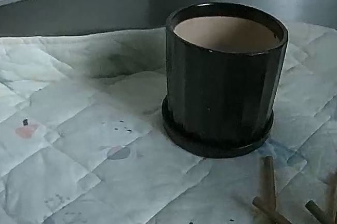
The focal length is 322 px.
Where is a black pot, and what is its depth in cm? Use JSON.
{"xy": [222, 81], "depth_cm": 24.0}
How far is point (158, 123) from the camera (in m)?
0.326
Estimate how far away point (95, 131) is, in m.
0.314
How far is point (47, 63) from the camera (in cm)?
35.2
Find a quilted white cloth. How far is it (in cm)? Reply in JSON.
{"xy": [43, 164], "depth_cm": 28.5}
